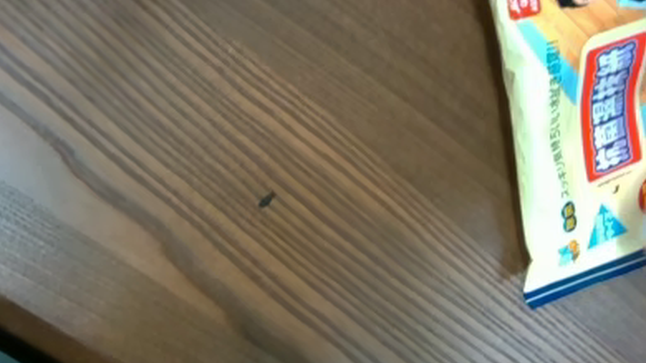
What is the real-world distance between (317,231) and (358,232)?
1.08 inches

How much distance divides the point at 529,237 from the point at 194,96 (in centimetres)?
22.8

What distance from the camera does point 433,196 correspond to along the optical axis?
1.185 ft

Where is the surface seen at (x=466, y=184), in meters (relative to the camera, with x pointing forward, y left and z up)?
(0.364, -0.093, -0.003)

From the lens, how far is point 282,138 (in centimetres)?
33.8

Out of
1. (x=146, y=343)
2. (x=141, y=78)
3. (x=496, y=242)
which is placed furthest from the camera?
(x=496, y=242)

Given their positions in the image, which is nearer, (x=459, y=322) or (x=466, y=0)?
(x=466, y=0)

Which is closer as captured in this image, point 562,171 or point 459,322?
point 562,171

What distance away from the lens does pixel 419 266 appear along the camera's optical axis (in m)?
0.37

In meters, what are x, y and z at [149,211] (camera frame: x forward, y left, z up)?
(0.330, 0.109, -0.019)

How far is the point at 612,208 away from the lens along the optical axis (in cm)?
35.3

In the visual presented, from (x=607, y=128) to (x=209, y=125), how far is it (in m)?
0.24

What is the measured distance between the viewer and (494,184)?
0.37 m

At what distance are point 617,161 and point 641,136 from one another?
0.02 m

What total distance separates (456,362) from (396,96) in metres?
0.19

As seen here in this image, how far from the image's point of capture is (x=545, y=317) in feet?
1.28

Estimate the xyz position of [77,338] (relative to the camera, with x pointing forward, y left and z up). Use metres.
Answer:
(0.335, 0.162, -0.103)

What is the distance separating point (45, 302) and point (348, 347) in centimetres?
20.3

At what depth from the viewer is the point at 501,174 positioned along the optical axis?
36.7cm

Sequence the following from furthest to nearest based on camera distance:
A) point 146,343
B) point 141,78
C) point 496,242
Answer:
1. point 496,242
2. point 146,343
3. point 141,78

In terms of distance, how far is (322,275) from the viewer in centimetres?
35.7

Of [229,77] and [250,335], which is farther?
[250,335]

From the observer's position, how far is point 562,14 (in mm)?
308
